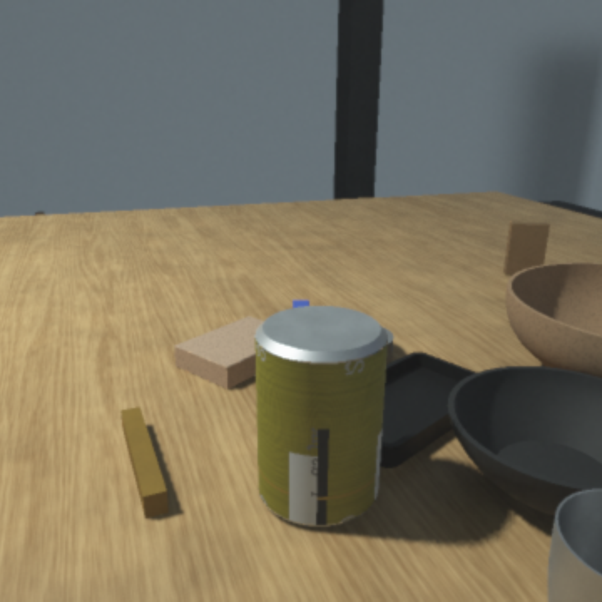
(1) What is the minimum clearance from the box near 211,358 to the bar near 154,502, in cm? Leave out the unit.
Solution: 7.6
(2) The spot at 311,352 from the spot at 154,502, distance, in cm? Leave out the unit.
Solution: 13.4
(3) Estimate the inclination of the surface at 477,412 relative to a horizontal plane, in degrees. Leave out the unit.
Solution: 53
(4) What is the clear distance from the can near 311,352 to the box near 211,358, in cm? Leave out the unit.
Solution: 10.9
